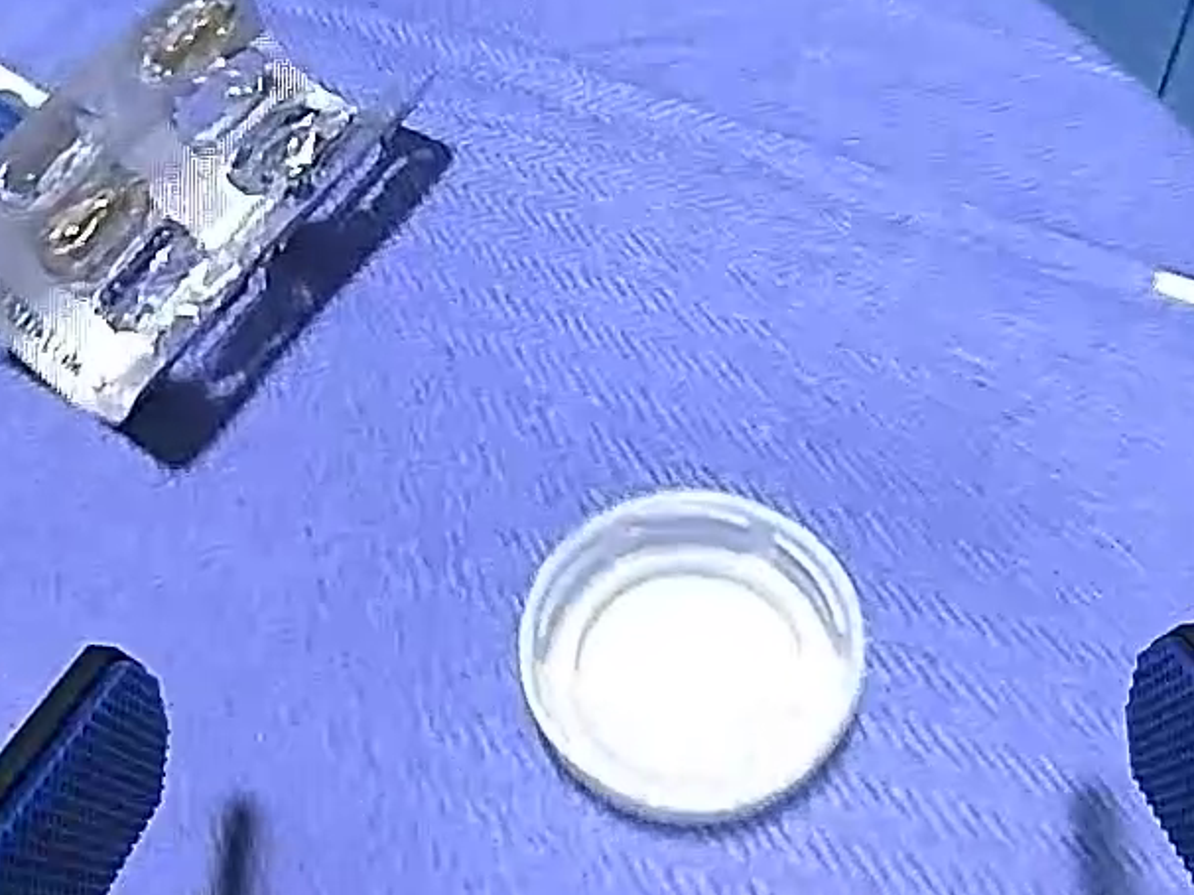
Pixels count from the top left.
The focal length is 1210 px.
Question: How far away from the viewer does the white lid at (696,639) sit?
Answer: It's 14.1 centimetres away.

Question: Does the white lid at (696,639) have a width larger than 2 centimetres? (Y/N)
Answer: Y.

